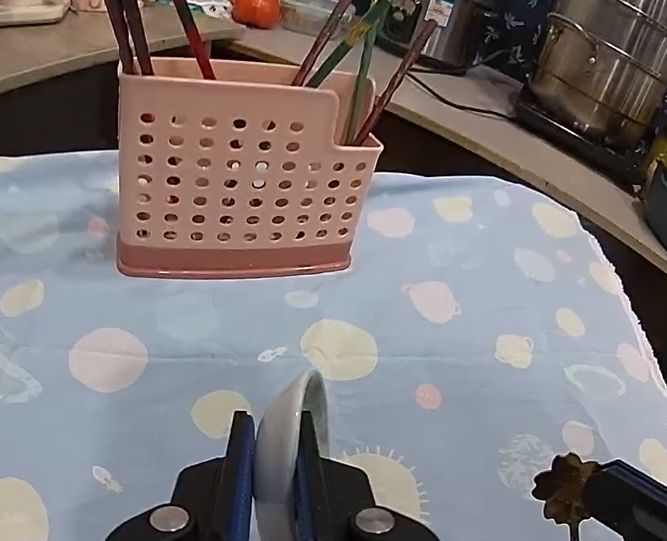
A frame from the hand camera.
**Question:** So how much further back is the spot at pixel [503, 99] than the spot at pixel [200, 368], then (centimetres)? Just the number.
**Answer:** 68.2

**Question:** Find the depth of the spot at pixel [478, 214]. I need it in centimetres. Just the number.
**Answer:** 50.7

**Question:** Which of these two is further from the camera: the spot at pixel [5, 412], the spot at pixel [119, 298]?
**Answer:** spot at pixel [119, 298]

**Question:** Along the viewing direction, how far away is the spot at pixel [347, 425] (centimetres)? Just the number.
**Answer:** 29.1

**Question:** how far away is the spot at pixel [46, 23] from the camera in this shot
I need it in centimetres. Just the number.
**Answer:** 62.1

**Question:** How far is the spot at pixel [478, 214] to the spot at pixel [503, 99] (centimetres)? Just the number.
**Answer:** 60.3

**Question:** What's the length of the vector from the spot at pixel [46, 23] to the spot at pixel [5, 412] (centimetres)? Just the number.
**Answer:** 68.6

